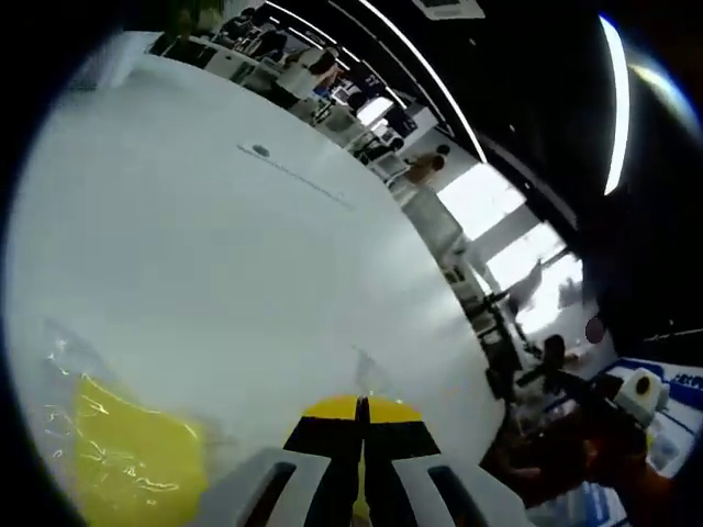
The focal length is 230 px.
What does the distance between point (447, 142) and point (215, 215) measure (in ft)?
22.819

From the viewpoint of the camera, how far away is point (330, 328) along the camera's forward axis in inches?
9.26

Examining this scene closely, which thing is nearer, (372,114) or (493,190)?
(493,190)

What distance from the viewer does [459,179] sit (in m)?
5.008

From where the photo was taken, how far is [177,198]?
16.4 centimetres

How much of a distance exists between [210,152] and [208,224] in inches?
6.18

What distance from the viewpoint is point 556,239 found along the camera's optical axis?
3.477 meters

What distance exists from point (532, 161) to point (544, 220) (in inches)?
54.09

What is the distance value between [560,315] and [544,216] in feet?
6.957

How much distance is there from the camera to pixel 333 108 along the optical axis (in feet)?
6.338

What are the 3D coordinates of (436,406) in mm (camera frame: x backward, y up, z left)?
(-290, -171, -104)

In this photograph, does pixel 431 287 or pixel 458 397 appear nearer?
pixel 458 397

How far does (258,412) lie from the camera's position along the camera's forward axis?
0.430ft

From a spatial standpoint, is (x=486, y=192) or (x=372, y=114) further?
(x=372, y=114)

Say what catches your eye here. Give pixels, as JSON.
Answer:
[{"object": "blocks", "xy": [132, 461]}]

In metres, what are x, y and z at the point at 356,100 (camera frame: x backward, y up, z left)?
(-2.114, 2.232, 0.086)

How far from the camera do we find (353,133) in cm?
222.0

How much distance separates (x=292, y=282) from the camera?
0.765 ft
